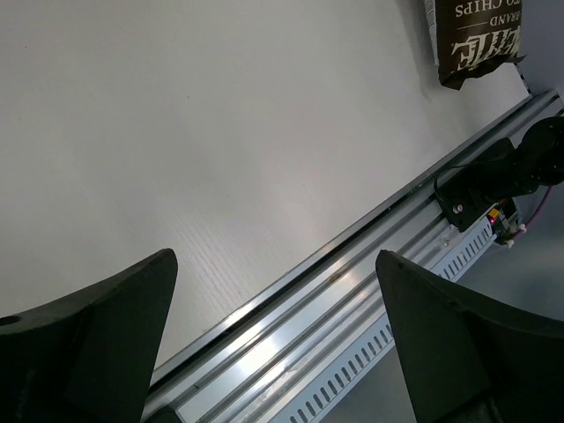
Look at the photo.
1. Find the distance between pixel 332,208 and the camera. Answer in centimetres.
41.0
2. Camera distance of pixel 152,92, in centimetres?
34.5
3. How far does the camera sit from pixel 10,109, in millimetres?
293
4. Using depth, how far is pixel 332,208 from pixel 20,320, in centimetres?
35.7
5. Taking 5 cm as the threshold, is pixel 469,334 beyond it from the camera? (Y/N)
Y
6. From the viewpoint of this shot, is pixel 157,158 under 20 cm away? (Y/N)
N
